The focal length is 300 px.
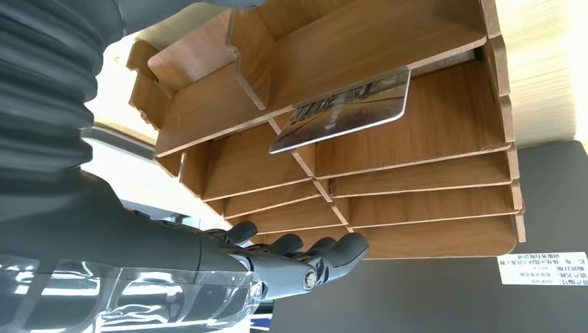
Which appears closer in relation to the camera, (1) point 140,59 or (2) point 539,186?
(1) point 140,59

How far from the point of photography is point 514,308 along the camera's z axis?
0.894 feet

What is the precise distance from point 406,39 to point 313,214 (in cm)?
14.5

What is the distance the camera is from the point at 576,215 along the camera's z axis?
0.29 m

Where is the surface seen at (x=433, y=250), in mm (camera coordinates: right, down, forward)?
(96, 55, 204)

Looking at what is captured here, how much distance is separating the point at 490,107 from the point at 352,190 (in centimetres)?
8.5

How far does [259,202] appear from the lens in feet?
0.76

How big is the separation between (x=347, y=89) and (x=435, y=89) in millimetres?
62

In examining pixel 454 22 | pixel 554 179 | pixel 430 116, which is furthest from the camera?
pixel 554 179

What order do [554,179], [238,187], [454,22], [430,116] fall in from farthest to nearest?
[554,179] → [238,187] → [430,116] → [454,22]

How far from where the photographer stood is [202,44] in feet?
0.63

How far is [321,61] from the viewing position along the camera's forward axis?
0.489 ft

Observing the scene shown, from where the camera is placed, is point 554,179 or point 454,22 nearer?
point 454,22

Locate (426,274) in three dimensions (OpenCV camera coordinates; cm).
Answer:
(14.4, 11.2, 32.1)

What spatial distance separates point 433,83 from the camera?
0.17m

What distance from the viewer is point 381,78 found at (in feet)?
0.41

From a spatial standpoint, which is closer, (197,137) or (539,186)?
(197,137)

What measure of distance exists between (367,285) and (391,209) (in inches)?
7.05

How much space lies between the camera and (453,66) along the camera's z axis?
16.3cm

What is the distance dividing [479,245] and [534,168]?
0.686ft

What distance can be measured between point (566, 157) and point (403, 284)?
0.22 m

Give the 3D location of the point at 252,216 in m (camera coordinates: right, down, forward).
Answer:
(-0.037, 0.041, 0.268)

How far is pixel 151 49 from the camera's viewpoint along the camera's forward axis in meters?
0.22
